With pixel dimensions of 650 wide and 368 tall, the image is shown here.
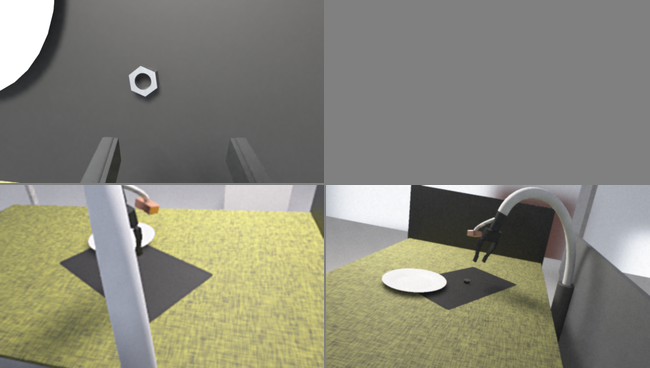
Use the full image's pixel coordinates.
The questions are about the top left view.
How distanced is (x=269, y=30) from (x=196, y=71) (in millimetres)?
72

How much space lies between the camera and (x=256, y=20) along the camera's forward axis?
0.586 ft

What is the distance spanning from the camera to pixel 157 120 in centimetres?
21.6

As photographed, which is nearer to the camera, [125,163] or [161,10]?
[161,10]

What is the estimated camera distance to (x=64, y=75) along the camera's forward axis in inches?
8.72

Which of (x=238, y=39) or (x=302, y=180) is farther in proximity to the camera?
(x=302, y=180)

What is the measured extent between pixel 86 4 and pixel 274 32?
175mm

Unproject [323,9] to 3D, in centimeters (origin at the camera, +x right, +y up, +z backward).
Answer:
(13.3, 6.7, -16.9)

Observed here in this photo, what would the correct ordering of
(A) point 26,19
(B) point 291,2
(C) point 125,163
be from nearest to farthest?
(B) point 291,2
(A) point 26,19
(C) point 125,163

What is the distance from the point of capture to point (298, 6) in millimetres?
171

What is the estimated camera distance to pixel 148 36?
0.197 meters

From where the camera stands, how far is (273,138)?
20.1cm

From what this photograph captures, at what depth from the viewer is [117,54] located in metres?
0.206

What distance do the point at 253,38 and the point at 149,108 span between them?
118 mm

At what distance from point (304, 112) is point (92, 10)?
223 mm

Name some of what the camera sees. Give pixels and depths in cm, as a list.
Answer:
- nut [137,84]: 20.1 cm

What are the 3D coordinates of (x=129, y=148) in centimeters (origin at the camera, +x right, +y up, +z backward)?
(-3.6, -6.3, -23.0)

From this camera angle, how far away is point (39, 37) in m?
0.197
